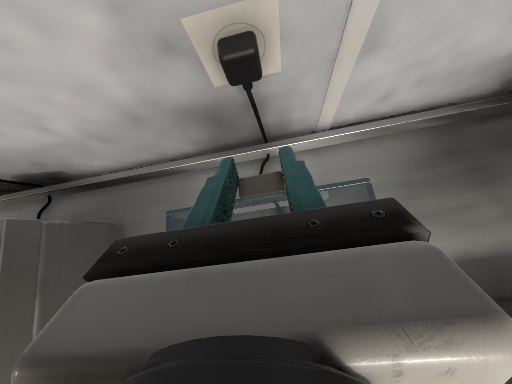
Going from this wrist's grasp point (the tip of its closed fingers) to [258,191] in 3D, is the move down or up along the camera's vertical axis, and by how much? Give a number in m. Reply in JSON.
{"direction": "down", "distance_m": 0.024}

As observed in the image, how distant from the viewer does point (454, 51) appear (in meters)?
0.23

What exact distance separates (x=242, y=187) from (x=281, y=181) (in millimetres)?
34

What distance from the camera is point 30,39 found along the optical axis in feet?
0.52

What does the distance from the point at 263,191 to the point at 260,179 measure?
0.01 metres

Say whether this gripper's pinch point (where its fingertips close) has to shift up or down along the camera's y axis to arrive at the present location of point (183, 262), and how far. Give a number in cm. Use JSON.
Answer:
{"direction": "down", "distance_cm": 4.8}

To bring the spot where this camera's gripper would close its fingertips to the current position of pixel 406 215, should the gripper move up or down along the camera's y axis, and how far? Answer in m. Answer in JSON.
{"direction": "down", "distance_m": 0.032}

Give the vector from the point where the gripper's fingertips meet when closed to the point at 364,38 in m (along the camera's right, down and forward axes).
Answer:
(0.104, -0.125, 0.014)

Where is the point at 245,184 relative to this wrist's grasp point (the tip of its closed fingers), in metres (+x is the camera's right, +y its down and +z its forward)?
(-0.011, 0.018, -0.009)

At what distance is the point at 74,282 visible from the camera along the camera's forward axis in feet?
1.03

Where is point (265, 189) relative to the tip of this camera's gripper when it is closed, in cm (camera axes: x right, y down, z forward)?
(0.6, 2.3, -1.3)

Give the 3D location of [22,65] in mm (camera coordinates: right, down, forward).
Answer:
(-206, -112, 179)

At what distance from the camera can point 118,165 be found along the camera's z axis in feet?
1.34

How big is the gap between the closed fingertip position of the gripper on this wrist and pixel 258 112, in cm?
12.5

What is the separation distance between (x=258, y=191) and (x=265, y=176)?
0.047ft

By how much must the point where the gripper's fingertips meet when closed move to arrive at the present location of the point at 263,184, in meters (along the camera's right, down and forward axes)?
(0.004, 0.019, -0.011)

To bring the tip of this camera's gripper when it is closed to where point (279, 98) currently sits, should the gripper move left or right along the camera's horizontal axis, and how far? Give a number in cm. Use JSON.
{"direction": "right", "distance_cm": 3.0}

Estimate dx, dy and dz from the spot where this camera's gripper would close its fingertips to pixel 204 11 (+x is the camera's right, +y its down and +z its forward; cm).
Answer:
(-4.2, -11.5, -2.7)

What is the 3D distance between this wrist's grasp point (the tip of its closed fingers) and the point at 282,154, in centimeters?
3.1

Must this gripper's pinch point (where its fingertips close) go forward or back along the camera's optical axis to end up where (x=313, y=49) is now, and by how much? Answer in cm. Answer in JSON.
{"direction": "forward", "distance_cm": 2.1}
